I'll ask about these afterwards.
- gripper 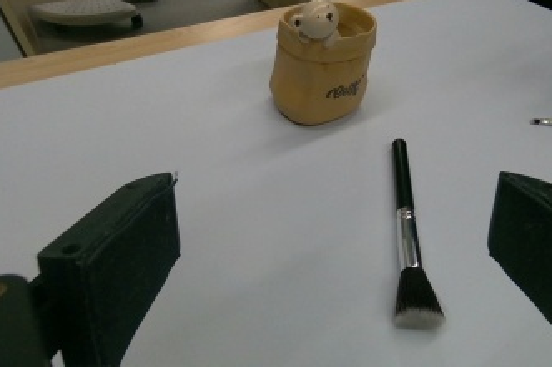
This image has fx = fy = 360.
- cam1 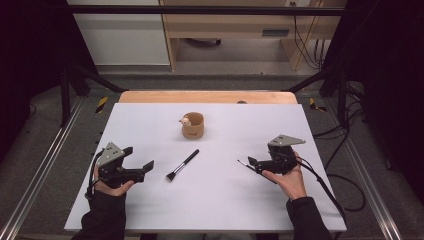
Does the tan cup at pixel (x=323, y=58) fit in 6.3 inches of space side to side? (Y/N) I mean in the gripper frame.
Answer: Y.
